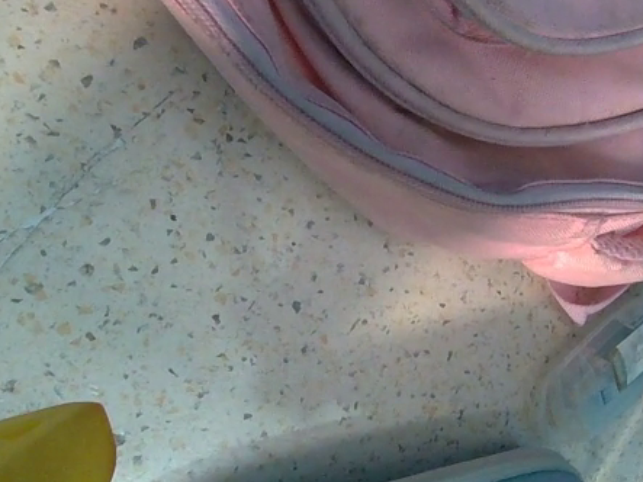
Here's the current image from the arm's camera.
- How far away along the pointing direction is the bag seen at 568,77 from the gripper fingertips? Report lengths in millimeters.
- Estimated 104 mm.
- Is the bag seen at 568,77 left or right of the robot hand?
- Right, judging by the image.
